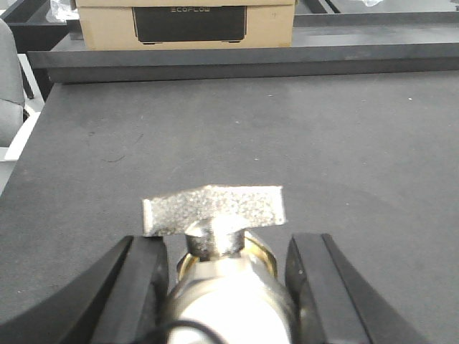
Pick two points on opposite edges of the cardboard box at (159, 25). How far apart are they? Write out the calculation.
Real size ≈ 46.3 cm
Endpoints: (81, 25), (292, 25)
Size in pixels = 292 - 81 = 211 px
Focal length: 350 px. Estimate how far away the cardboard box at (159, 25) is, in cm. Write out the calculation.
Distance = focal length · real size / size in pixels = 350 · 46.3 / 211 = 76.8 cm
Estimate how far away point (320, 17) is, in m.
1.081
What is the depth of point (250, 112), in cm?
75.8
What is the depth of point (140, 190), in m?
0.584
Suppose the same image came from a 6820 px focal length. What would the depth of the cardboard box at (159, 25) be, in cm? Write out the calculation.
Distance = focal length · real size / size in pixels = 6820 · 46.3 / 211 = 1496.5 cm
